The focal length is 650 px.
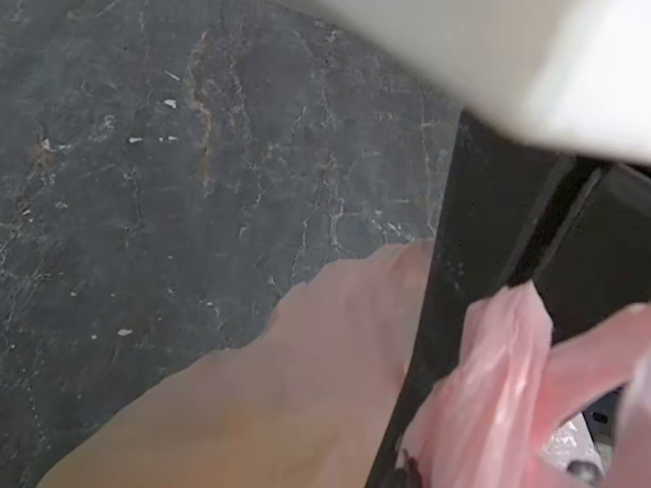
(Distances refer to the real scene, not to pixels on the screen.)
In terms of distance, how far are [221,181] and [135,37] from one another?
17.5cm

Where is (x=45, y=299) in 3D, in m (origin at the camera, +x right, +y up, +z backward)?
(-0.148, -0.024, -0.422)

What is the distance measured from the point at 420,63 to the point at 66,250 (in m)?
0.436

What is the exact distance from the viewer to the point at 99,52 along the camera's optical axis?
568 mm

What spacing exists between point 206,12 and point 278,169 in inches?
8.08

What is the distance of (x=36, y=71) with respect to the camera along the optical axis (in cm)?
54.0

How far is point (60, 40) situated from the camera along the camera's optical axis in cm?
57.0

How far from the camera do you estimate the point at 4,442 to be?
0.373m

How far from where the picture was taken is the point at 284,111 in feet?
1.854

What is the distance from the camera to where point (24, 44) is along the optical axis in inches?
21.94

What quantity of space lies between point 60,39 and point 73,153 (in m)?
0.128

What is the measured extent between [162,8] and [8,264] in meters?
0.288

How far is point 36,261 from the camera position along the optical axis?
43.6cm

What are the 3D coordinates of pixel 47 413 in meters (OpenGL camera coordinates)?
(-0.130, -0.075, -0.384)

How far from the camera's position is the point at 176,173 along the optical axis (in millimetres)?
498

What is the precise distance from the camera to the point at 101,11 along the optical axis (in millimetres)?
605

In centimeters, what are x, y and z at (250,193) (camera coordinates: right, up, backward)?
(-4.9, 3.7, -49.9)
